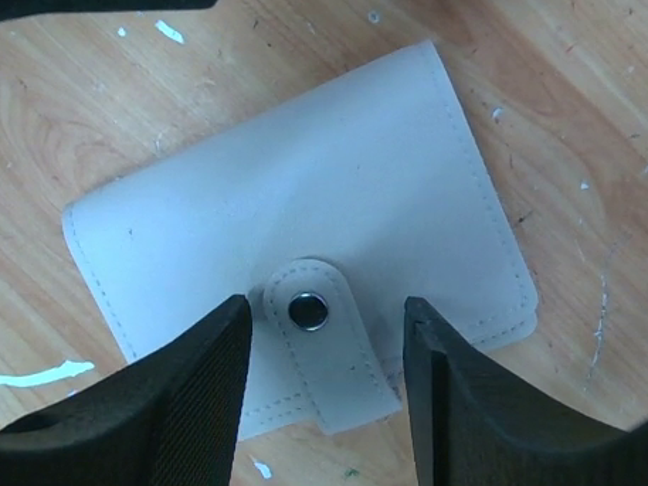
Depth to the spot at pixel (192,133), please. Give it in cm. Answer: 17 cm
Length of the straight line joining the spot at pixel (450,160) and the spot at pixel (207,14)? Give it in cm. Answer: 7 cm
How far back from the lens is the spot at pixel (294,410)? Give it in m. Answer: 0.16 m
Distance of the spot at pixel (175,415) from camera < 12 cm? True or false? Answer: True
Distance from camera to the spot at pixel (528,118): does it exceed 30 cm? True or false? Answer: False
